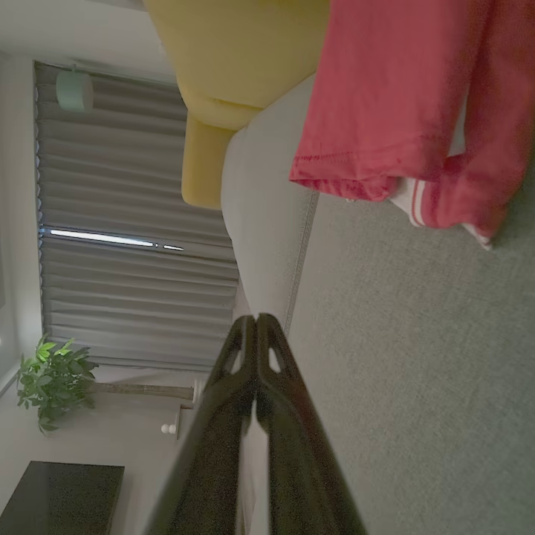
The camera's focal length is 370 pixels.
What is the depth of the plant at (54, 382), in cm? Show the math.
Actual span ≈ 73.6 cm
Edges: (26, 408), (87, 353)
Apparent span = √((87 − 26)² + (408 − 353)²) = 82 px
Depth = focal length × actual span / apparent span = 370 × 73.6 / 82 = 332.1 cm
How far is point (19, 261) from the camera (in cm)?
357.5
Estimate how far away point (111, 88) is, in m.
3.159
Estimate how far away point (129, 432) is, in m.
3.264
